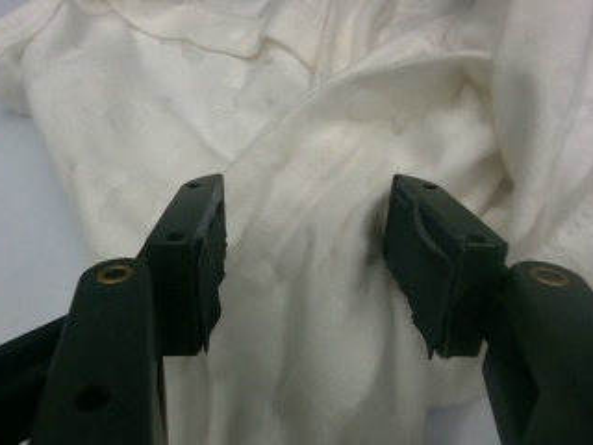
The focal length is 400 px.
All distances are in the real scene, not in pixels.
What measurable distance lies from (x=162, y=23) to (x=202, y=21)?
0.018 meters

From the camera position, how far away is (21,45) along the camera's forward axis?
0.497 ft

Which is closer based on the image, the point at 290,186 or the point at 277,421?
the point at 277,421

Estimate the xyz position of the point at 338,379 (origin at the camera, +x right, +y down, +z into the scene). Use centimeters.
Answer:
(0.9, 3.6, 9.2)

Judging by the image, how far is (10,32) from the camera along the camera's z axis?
150 millimetres

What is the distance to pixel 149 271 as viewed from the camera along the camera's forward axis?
73 millimetres

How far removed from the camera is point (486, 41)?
0.146m

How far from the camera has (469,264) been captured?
0.242 ft

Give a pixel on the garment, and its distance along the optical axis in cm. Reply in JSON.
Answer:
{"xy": [302, 139], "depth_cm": 13.1}

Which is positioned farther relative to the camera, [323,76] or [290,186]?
[323,76]

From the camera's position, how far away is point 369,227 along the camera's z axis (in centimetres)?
10.7

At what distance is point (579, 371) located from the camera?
0.055m

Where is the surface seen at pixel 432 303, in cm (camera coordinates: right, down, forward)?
(2.7, 1.6, 8.1)

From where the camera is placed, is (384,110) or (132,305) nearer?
(132,305)

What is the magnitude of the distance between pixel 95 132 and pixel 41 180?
3.0 centimetres

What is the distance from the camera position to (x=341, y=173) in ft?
0.403

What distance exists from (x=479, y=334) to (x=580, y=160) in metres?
0.065

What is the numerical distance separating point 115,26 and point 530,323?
185 millimetres
